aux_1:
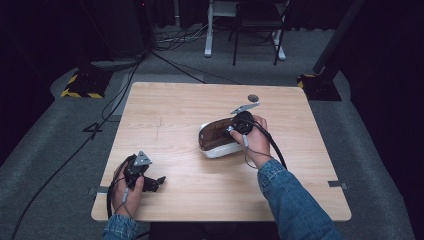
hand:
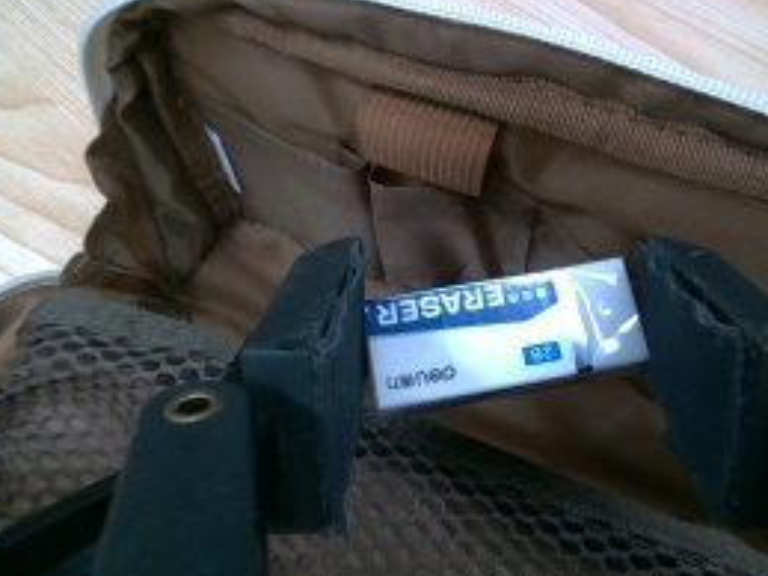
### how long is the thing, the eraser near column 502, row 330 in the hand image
3.7 centimetres.

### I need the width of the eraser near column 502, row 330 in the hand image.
1.4 centimetres.

